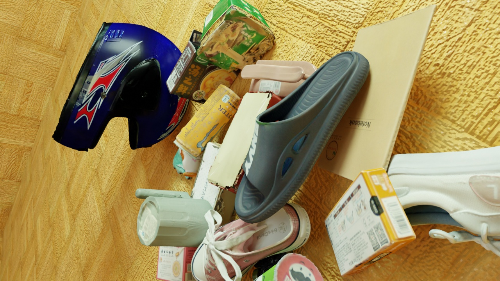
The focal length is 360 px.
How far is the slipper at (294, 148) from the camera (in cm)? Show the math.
Opposite edges: (344, 51), (241, 220)
Physical span parallel to the image plane ~ 26.0 cm
Span in the image = sqrt((344 - 241)**2 + (220 - 51)**2) = 198 px
Depth = focal length * physical span / span in the image = 360 * 26.0 / 198 = 47.3 cm
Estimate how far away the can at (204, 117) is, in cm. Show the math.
Opposite edges: (233, 91), (183, 149)
Physical span parallel to the image plane ~ 14.7 cm
Span in the image = sqrt((233 - 183)**2 + (149 - 91)**2) = 77 px
Depth = focal length * physical span / span in the image = 360 * 14.7 / 77 = 68.7 cm
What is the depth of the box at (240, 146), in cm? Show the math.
Opposite edges: (268, 91), (220, 187)
Physical span parallel to the image plane ~ 17.3 cm
Span in the image = sqrt((268 - 220)**2 + (187 - 91)**2) = 107 px
Depth = focal length * physical span / span in the image = 360 * 17.3 / 107 = 58.2 cm
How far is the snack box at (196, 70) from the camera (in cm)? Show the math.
Opposite edges: (201, 32), (169, 92)
Physical span parallel to the image plane ~ 13.7 cm
Span in the image = sqrt((201 - 169)**2 + (92 - 32)**2) = 68 px
Depth = focal length * physical span / span in the image = 360 * 13.7 / 68 = 72.5 cm
